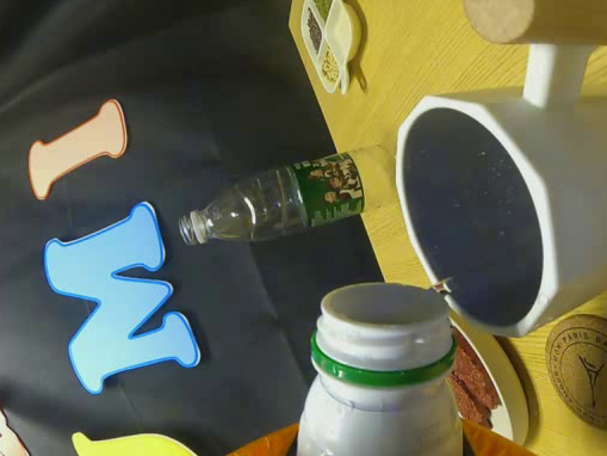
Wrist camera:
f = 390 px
Q1. 20 centimetres: is the small white juice bottle at x=379, y=423 farther than that from the camera?
A) No
B) Yes
A1. A)

Q2. Report the depth value at the white cup at x=552, y=197.
A) 7.5 centimetres
B) 3.5 centimetres
A2. A)

Q3. which is nearer, the small white dish at x=329, y=30 or the white plate at x=516, y=418
A) the small white dish
B) the white plate
A3. B)

Q4. From the camera's point of view, is the round brown coaster at x=600, y=373 more than 8.3 centimetres away?
A) Yes
B) No
A4. A)

Q5. Of the wooden handle at x=569, y=7 and the surface at x=385, y=156, which is a longer way from the camera?
A) the surface at x=385, y=156
B) the wooden handle at x=569, y=7
A5. A)

Q6. What distance separates the surface at x=355, y=129 from the camera?
A) 94.2 centimetres
B) 54.7 centimetres
A6. B)

Q7. Which of the surface at x=199, y=251 or the surface at x=363, y=76 is the shorter distance from the camera?
A) the surface at x=363, y=76
B) the surface at x=199, y=251
A7. A)

